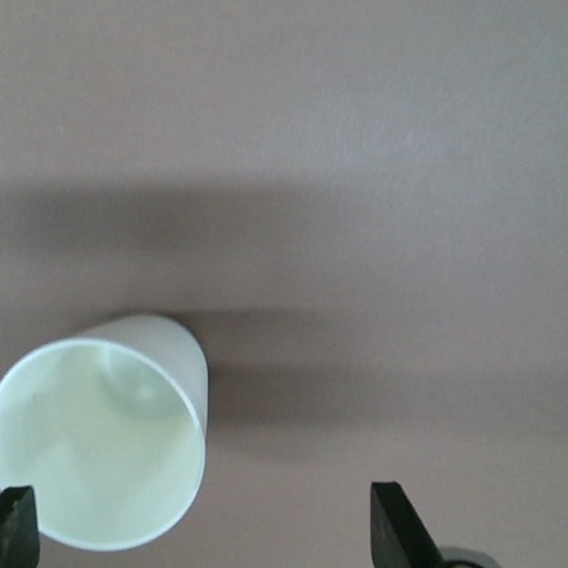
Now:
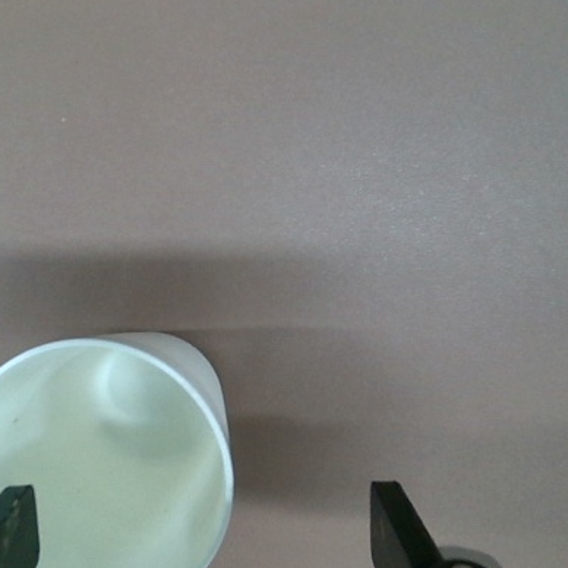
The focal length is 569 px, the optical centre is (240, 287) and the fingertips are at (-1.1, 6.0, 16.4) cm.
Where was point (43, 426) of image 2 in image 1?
[56, 398]
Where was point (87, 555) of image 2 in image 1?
[95, 498]
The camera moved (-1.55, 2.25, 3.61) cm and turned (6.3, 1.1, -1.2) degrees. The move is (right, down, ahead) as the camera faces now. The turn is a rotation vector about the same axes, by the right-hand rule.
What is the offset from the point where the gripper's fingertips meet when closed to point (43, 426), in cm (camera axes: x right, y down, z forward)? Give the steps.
In image 1: (56, 398)
Lens distortion: small
Without the rotation = (56, 398) rotated by (-6.3, -1.1, 1.2) degrees = (35, 461)
Shift in y = 461 - 426 = 35 px
Pixels from centre = 461 - 287 = 174 px
Depth = (focal length · move down - pixels from centre · move ahead) / shift = (569 · 2.25 - 174 · 3.61) / 35 = (1280.25 - 628.14) / 35 = 652.11 / 35 = 18.6 cm
Right of the camera = (x - centre x) · depth / focal length = (43 - 240) · 18.6 / 569 = -6.4 cm
Down from the camera = (y - centre y) · depth / focal length = (426 - 287) · 18.6 / 569 = 4.5 cm
Offset = (right, down, depth) - fingertips = (-6.4, 4.5, 18.6) - (-1.1, 6.0, 16.4) = (-5.3, -1.5, 2.2) cm
Is that point where the fingertips would close? no
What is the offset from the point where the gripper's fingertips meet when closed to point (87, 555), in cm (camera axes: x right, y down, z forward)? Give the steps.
In image 1: (95, 498)
Lens distortion: small, but the point shifts too little to triangulate reliably
Estimated depth ≈ 16.8 cm
Right of the camera = (x - centre x) · depth / focal length = (87 - 240) · 16.8 / 569 = -4.5 cm
Down from the camera = (y - centre y) · depth / focal length = (555 - 287) · 16.8 / 569 = 7.9 cm
Offset = (right, down, depth) - fingertips = (-4.5, 7.9, 16.8) - (-1.1, 6.0, 16.4) = (-3.4, 1.9, 0.4) cm
Is that point where the fingertips would close? no
